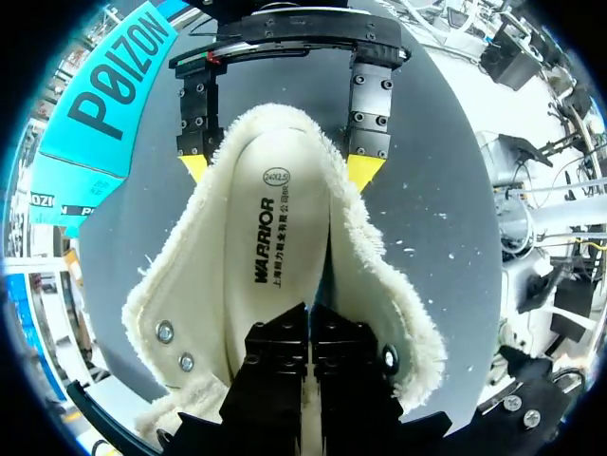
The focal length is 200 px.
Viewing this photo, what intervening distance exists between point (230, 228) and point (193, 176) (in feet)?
0.127

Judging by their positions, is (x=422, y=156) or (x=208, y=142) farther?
(x=422, y=156)

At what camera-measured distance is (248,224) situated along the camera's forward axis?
0.110 meters

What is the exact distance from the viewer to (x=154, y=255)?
15.2 centimetres

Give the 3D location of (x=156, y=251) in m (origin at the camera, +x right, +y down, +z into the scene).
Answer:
(-0.148, 0.017, 0.152)

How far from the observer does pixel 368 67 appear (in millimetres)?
69

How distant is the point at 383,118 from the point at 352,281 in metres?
0.078

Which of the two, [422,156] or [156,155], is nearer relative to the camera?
[422,156]

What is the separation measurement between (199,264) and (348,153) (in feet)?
0.288

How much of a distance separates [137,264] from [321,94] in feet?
0.809

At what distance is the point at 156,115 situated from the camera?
16.2 centimetres

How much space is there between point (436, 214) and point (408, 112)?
0.300ft

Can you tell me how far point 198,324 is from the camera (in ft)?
0.252

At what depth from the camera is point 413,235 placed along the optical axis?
0.132 meters

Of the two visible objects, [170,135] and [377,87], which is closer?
[377,87]

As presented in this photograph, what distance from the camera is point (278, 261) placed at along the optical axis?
110 millimetres

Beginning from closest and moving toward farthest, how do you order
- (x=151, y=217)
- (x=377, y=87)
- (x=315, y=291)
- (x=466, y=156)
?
(x=377, y=87), (x=315, y=291), (x=466, y=156), (x=151, y=217)

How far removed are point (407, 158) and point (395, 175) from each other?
20 millimetres

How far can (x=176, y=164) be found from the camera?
153mm

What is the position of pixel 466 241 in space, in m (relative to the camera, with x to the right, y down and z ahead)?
(0.129, 0.006, 0.128)

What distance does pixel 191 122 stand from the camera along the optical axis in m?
0.084

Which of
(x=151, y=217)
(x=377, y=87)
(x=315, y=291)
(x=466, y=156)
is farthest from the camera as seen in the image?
(x=151, y=217)

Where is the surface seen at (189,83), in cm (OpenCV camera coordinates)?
(-6.7, -8.4, 7.3)
